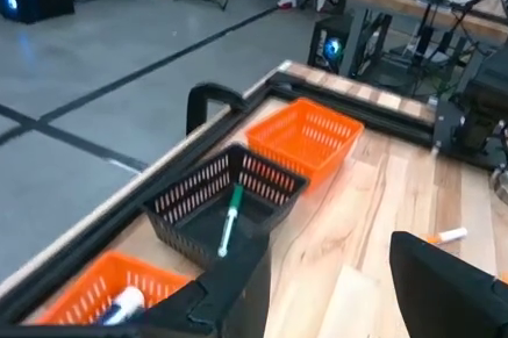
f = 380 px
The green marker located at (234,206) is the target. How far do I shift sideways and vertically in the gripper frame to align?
It's 8.9 cm left and 11.8 cm down.
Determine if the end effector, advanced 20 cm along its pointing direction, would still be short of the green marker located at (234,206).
Yep.
